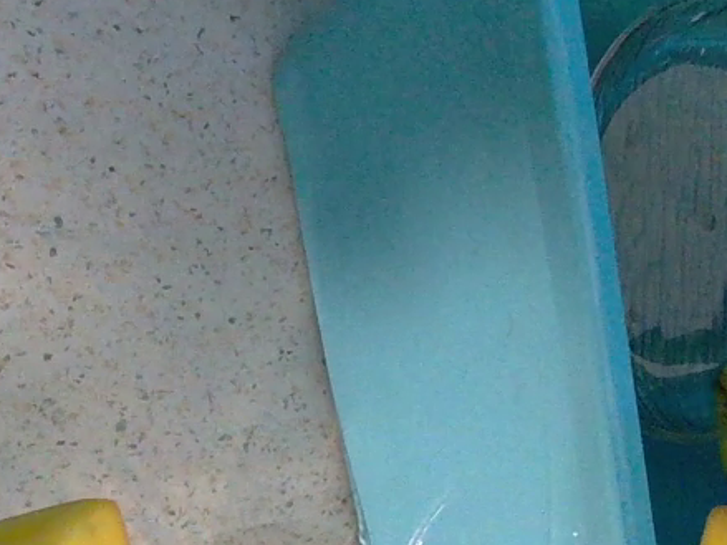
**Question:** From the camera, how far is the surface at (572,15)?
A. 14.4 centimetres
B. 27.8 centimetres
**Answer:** A

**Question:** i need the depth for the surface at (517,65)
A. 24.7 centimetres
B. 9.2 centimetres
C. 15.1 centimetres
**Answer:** C

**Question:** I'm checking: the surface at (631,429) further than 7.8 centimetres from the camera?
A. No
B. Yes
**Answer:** B

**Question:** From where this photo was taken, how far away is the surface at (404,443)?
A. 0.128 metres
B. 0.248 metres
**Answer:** B

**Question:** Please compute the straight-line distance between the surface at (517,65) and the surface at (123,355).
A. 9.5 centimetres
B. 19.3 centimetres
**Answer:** B

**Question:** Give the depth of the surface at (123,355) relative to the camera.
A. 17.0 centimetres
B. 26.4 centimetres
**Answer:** B

